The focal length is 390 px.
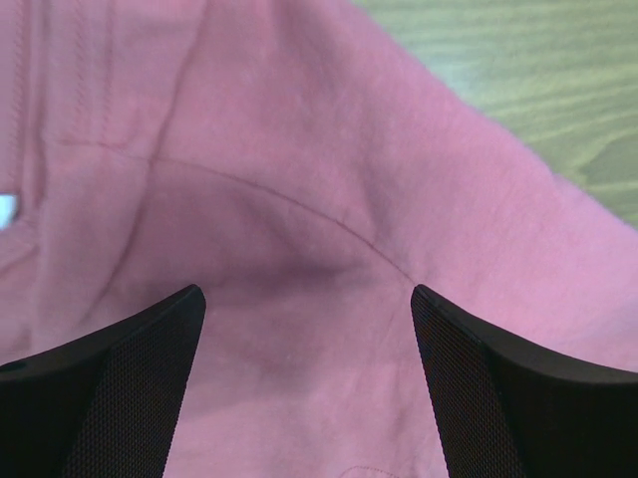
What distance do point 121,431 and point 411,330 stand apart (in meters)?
0.139

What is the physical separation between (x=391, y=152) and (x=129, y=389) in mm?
126

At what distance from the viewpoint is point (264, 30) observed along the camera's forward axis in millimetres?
136

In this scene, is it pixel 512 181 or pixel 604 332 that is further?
pixel 604 332

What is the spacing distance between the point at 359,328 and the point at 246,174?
89 millimetres

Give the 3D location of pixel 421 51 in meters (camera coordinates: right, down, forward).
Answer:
(0.039, -0.076, 0.152)

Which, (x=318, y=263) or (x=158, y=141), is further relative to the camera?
(x=318, y=263)

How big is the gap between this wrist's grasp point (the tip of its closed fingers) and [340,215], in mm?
37

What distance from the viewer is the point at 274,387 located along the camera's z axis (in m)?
0.183

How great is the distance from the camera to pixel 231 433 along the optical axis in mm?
185

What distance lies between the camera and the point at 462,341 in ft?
0.319

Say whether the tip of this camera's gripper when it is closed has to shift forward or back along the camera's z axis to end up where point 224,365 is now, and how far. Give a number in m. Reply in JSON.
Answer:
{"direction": "forward", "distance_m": 0.023}

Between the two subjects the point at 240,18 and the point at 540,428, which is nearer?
the point at 540,428

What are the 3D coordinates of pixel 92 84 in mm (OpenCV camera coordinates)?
(-75, -53, 127)

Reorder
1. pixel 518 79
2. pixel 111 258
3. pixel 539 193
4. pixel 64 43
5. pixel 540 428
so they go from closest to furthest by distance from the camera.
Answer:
pixel 540 428 → pixel 64 43 → pixel 111 258 → pixel 518 79 → pixel 539 193

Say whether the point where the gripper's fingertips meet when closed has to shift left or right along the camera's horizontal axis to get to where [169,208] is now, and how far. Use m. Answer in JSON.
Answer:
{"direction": "left", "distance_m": 0.050}

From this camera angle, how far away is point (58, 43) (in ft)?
0.397

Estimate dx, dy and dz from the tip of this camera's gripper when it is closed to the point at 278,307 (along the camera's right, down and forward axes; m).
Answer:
(-0.012, 0.009, 0.021)

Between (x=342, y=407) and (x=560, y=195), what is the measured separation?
6.06 inches

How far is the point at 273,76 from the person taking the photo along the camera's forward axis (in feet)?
0.463

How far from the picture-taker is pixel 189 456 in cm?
18.3

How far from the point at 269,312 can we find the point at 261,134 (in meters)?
0.075

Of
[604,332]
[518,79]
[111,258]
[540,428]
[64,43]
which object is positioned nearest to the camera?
[540,428]

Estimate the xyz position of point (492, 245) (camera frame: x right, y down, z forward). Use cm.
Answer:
(8.5, 0.1, 19.2)

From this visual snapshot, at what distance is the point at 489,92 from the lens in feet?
0.544

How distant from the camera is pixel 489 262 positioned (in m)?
0.195

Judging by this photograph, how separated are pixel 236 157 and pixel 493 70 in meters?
0.113
